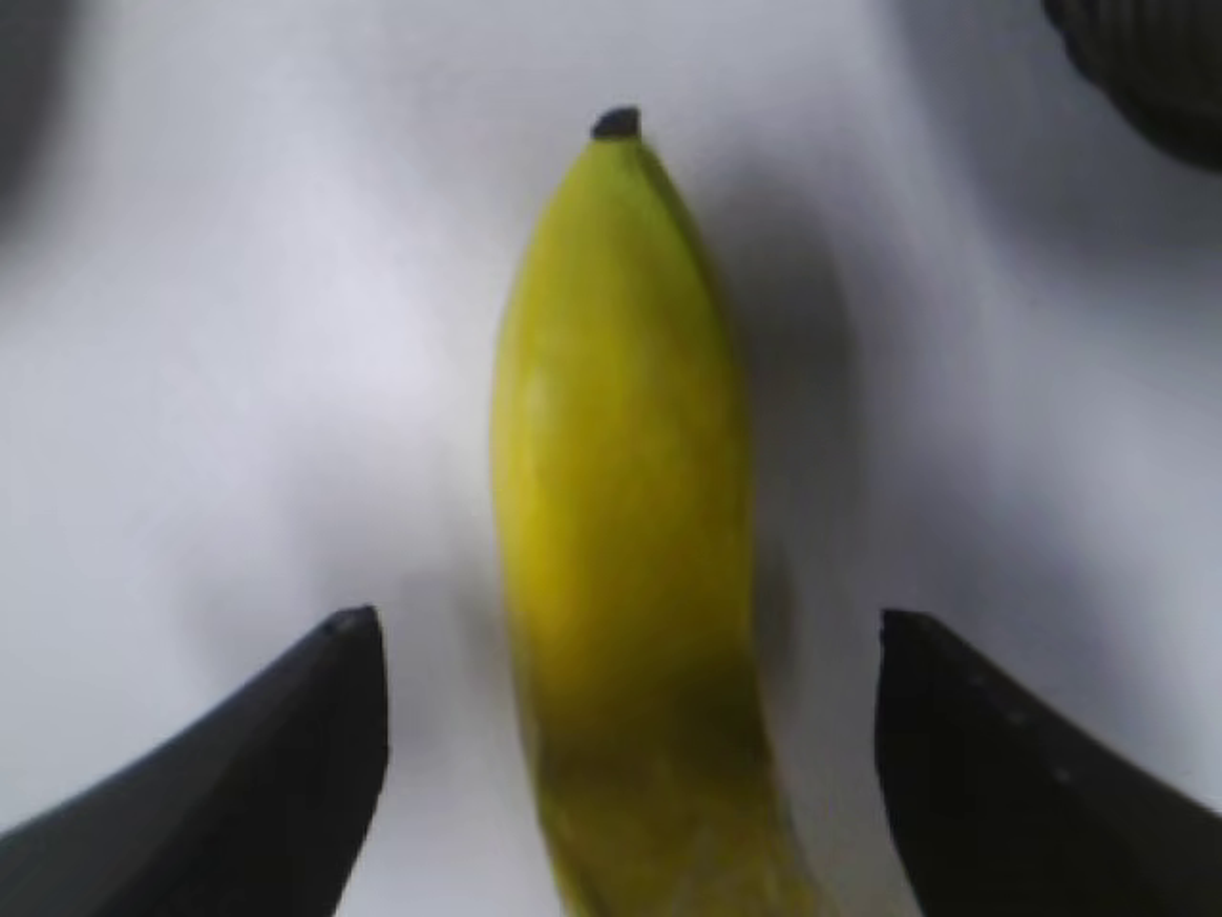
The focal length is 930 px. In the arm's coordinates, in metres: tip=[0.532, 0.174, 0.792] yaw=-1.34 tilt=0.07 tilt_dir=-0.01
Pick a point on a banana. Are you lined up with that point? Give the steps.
Banana: pixel (621, 497)
Going straight down, the gripper lands at: (633, 685)
Gap right in the image ≈ -0.002 m
Gap up in the image ≈ 0.026 m
Image right, in the arm's axes = (cos(yaw), sin(yaw)) = (cos(-1.34), sin(-1.34)) = (0.229, -0.973)
Image up, in the arm's axes = (-sin(yaw), cos(yaw)) = (0.973, 0.229)
Move = gap right × image right + gap up × image up = -0.002 × (0.229, -0.973) + 0.026 × (0.973, 0.229) = (0.025, 0.008) m
New position = tip + move = (0.532, 0.174) + (0.025, 0.008) = (0.557, 0.182) m
Distance to move = √(0.025² + 0.008²) = 0.026 m
Lined up (within 0.02 m)? 0.026 ≥ 0.02, so no
